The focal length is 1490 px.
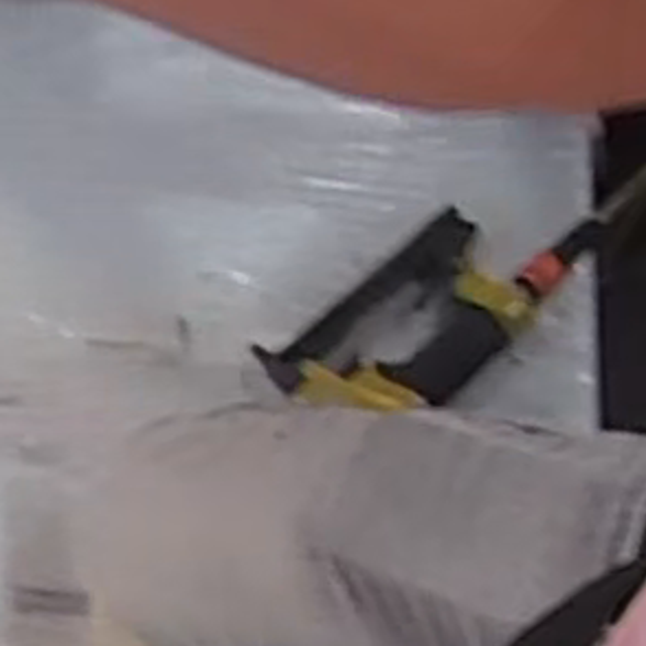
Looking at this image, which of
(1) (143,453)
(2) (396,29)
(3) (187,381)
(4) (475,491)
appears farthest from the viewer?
(3) (187,381)

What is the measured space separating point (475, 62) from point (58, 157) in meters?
0.672

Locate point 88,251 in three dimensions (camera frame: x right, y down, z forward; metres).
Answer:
(-0.162, -0.049, 1.034)

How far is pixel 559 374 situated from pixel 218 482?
0.995 ft

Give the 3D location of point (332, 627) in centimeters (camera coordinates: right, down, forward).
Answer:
(0.5, 15.3, 74.4)

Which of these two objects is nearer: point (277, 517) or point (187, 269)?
point (277, 517)

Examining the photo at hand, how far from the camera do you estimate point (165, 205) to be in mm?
1061

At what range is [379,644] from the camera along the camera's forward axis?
741 millimetres

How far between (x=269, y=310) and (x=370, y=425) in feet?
0.848

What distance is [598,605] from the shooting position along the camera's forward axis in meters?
0.640

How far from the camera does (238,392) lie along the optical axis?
985 millimetres

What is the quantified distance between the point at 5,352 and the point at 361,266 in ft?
0.821

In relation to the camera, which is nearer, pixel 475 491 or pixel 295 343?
pixel 475 491

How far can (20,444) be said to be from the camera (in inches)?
38.12

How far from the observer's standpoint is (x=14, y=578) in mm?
926

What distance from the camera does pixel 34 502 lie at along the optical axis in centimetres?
95.0

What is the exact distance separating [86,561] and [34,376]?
0.136 m

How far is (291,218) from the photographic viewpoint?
1.064 m

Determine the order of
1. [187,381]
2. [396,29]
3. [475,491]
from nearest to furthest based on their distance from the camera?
[396,29] < [475,491] < [187,381]

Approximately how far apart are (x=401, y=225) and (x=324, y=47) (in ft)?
2.097

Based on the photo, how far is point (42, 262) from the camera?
3.378 ft

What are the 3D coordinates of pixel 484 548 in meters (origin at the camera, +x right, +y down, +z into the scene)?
(0.075, 0.105, 0.691)

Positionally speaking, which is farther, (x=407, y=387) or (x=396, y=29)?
(x=407, y=387)
